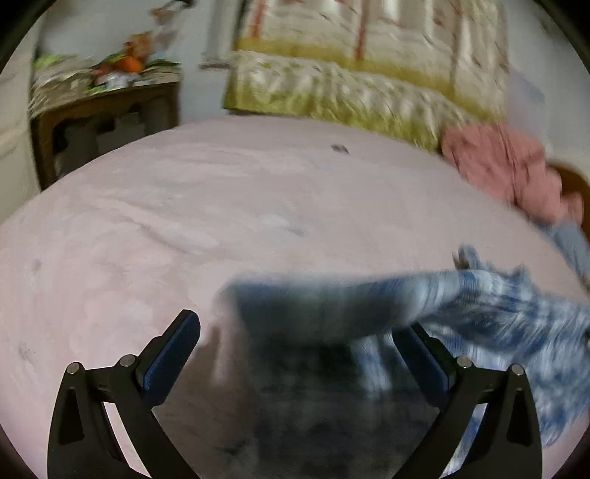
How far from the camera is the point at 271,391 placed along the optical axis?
112 mm

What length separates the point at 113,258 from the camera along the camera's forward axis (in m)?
0.175

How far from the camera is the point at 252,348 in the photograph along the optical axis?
136 millimetres

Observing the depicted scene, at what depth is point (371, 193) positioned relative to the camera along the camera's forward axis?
0.382m

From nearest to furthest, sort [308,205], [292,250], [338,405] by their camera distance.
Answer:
[338,405], [292,250], [308,205]

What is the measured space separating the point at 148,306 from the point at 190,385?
74 millimetres

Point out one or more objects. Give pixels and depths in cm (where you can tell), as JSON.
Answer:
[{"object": "blue checked shirt", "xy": [500, 306]}, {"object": "pink bed", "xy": [184, 221], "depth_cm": 24.2}]

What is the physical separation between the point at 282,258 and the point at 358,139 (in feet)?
2.451

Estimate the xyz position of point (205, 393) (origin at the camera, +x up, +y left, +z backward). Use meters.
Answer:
(-0.090, 0.053, -0.105)

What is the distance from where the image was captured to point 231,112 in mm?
1063

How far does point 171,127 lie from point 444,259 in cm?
152.8

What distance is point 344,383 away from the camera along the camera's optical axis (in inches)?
4.51

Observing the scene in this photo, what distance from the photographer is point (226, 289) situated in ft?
0.575

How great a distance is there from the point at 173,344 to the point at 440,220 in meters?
0.417

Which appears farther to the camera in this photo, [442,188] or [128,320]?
[442,188]

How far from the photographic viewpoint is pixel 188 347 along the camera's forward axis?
3.39 inches

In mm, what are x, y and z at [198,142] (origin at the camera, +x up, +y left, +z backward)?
(256, 252, -525)

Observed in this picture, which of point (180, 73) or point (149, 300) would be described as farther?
point (180, 73)
